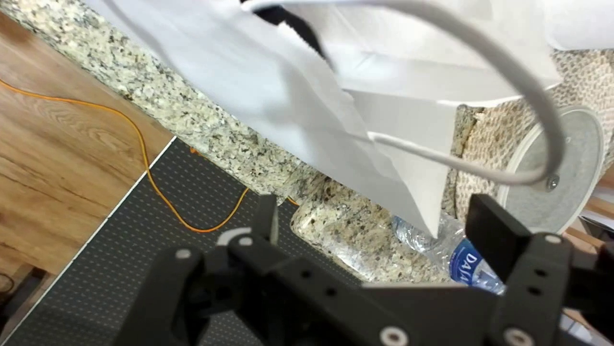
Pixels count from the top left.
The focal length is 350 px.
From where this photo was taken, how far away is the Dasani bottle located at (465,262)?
That's 372 millimeters.
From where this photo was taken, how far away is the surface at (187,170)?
That's 1308 millimeters.
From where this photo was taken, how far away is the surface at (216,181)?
That's 1365 millimeters.
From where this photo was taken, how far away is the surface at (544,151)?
That's 551 millimeters.
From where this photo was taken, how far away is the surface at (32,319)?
That's 1248 millimeters.
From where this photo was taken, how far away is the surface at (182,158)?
That's 1290 millimeters.
